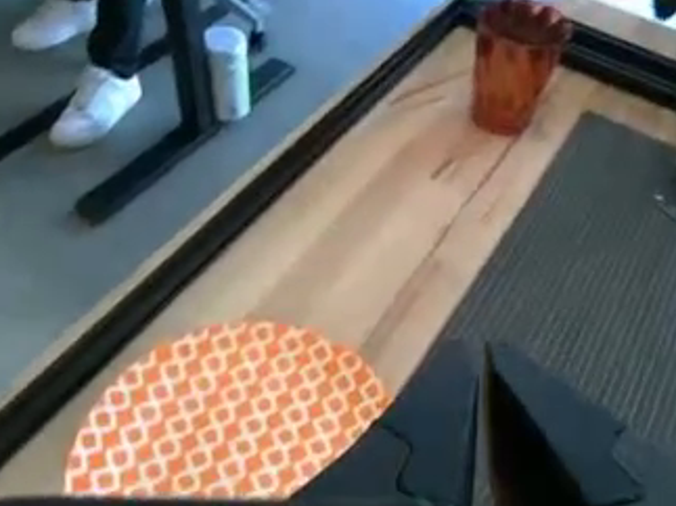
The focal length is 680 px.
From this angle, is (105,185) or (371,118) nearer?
(371,118)

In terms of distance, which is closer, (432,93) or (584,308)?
(584,308)

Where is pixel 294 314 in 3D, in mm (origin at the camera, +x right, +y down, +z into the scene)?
(-32, 48, 533)

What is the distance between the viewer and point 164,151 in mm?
1713

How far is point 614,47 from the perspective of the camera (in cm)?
79.7

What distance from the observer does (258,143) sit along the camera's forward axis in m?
1.793

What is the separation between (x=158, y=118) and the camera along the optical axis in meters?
1.828

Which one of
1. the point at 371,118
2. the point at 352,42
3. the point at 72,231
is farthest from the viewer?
the point at 352,42

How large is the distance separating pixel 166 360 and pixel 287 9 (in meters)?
1.928

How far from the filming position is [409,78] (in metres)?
0.744

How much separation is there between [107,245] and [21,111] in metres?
0.516

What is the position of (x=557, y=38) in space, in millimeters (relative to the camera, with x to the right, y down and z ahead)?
(223, -218, 665)

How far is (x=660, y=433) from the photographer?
0.476m

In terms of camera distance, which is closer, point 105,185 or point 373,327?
point 373,327

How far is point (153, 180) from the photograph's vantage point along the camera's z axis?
1668 mm

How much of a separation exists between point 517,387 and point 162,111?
186.4cm

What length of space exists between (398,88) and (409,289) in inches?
10.67

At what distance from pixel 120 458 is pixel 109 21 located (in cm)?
147.4

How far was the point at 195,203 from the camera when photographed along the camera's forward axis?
5.387 feet

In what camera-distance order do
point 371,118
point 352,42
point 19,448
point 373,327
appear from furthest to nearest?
point 352,42 → point 371,118 → point 373,327 → point 19,448

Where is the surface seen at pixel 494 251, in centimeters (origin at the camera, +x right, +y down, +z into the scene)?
(13.9, -0.1, 58.5)

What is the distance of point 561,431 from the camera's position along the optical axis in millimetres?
69

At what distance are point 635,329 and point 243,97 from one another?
1383mm
